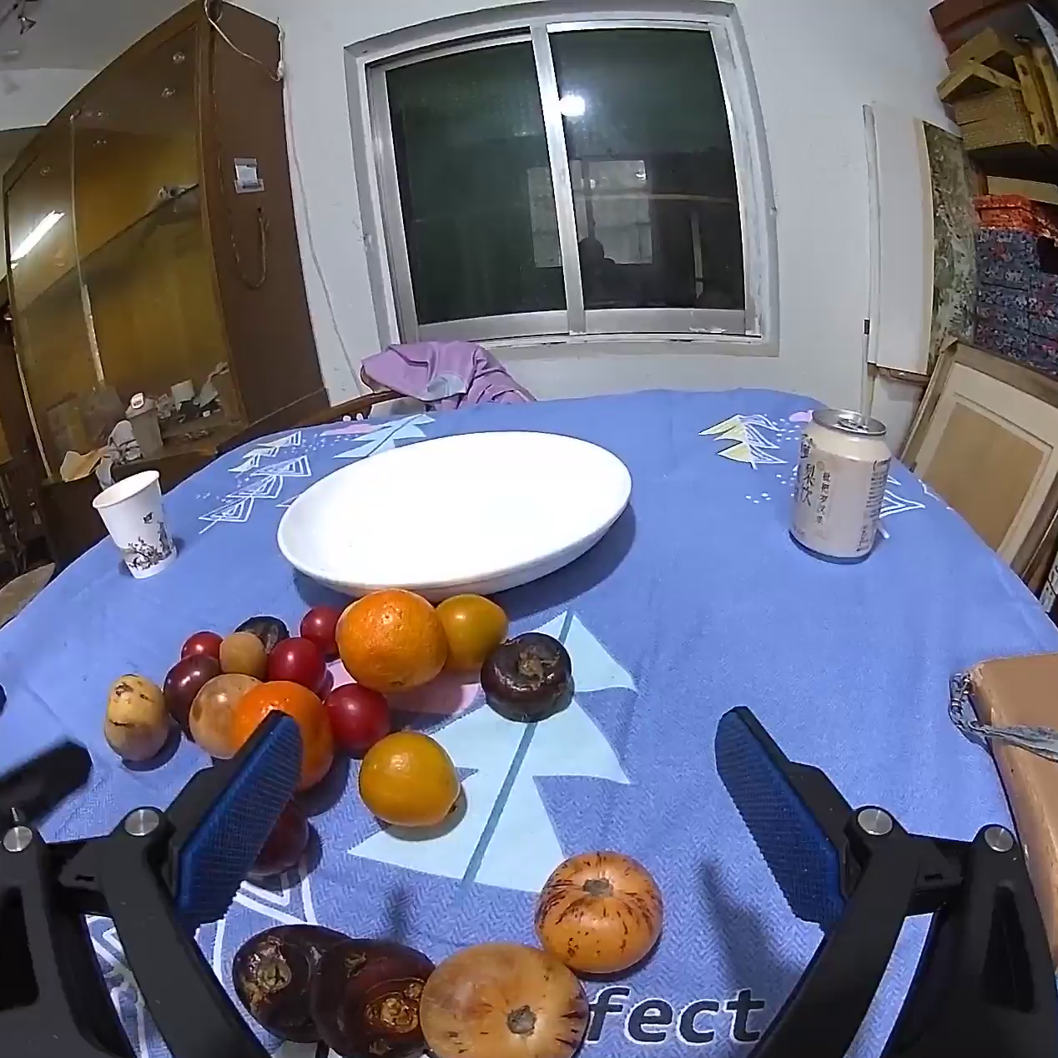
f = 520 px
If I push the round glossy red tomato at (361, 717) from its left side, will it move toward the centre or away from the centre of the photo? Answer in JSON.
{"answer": "toward the centre"}

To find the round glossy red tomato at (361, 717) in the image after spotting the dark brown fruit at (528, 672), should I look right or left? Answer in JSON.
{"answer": "left"}

